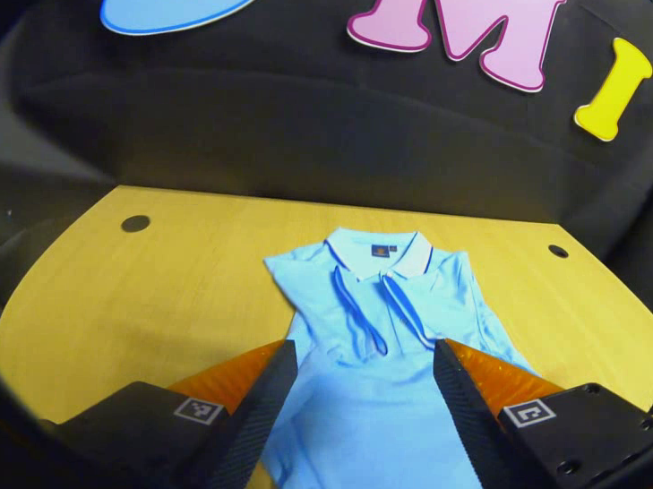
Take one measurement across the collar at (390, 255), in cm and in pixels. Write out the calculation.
Actual span ≈ 14.9 cm
Edges: (332, 252), (430, 258)
Span in pixels = √((430 − 332)² + (258 − 252)²) = 98 px
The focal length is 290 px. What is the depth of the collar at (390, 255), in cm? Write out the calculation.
Depth = focal length × actual span ÷ span in pixels = 290 × 14.9 ÷ 98 = 44.1 cm
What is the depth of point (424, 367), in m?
0.26
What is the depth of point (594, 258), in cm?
54.1
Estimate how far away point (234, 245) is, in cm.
38.2
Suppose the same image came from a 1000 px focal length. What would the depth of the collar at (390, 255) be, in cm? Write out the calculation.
Depth = focal length × actual span ÷ span in pixels = 1000 × 14.9 ÷ 98 = 152.0 cm
